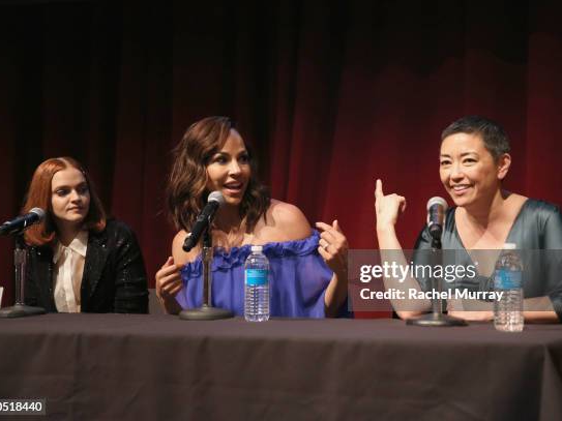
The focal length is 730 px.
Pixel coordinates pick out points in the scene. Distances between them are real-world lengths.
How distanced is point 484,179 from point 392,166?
155 cm

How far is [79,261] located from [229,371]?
1450 millimetres

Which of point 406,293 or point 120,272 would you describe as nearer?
point 406,293

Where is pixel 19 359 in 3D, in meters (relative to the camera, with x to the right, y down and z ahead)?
(-0.69, 0.39, 1.93)

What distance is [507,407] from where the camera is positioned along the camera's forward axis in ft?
5.08

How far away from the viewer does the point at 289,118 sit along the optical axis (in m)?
4.11

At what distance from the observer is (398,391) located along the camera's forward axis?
1.63 meters

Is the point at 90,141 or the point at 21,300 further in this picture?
the point at 90,141

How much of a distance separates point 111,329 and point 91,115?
2.94 meters

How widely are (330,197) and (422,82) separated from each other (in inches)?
31.2

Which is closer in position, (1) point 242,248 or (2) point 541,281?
(2) point 541,281

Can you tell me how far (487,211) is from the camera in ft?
7.93

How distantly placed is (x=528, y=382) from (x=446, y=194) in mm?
2305

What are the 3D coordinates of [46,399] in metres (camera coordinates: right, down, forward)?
(-0.61, 0.49, 1.88)

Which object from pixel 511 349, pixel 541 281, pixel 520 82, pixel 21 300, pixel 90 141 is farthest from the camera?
pixel 90 141

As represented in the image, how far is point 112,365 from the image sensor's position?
1851mm

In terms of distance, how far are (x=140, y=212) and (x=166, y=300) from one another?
2.19 metres

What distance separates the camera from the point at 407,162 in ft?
12.8

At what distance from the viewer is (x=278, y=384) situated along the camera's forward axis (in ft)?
5.65

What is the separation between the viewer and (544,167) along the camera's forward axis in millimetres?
3481

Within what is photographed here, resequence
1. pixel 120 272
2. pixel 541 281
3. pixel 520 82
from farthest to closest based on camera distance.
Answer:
pixel 520 82
pixel 120 272
pixel 541 281

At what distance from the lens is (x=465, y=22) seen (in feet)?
12.3

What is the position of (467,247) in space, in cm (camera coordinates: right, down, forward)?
(63, 13, 243)
